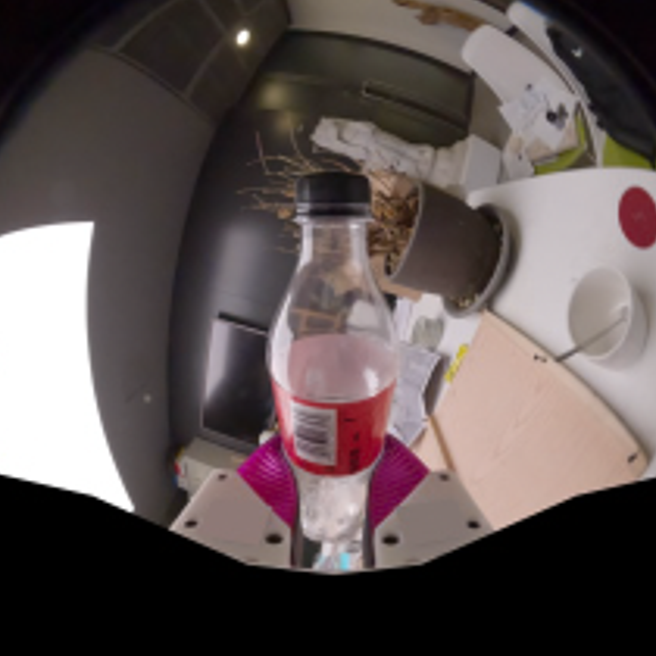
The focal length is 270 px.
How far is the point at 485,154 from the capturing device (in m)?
1.515

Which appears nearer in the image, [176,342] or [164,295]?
[164,295]

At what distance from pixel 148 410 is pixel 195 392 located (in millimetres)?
687

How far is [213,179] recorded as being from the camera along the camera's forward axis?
2.419m

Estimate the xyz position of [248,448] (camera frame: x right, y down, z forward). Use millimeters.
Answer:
(-1047, 1565, 3212)

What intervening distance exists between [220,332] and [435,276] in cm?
262.9

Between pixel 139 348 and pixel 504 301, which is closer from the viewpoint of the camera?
pixel 504 301

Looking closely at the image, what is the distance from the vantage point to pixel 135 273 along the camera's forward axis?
1.998m

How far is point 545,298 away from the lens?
1.030ft

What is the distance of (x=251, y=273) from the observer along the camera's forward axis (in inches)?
104.22

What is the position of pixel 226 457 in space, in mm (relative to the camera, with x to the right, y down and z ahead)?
(-1337, 1691, 3106)

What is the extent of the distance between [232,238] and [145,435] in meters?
2.558

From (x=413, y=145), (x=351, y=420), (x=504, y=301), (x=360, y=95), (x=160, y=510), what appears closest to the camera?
(x=351, y=420)

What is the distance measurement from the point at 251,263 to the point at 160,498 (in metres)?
3.758

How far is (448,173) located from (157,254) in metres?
2.771

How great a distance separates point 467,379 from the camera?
0.485m

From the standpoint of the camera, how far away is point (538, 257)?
1.114ft

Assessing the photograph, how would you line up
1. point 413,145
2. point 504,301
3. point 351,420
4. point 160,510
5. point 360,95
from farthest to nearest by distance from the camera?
1. point 160,510
2. point 360,95
3. point 413,145
4. point 504,301
5. point 351,420

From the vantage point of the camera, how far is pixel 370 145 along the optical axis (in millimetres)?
1844

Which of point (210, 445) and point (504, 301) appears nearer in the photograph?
point (504, 301)

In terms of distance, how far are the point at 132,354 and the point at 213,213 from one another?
1.677 meters

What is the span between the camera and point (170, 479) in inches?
130.34

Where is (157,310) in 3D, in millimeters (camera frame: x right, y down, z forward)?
(-1857, -184, 2552)
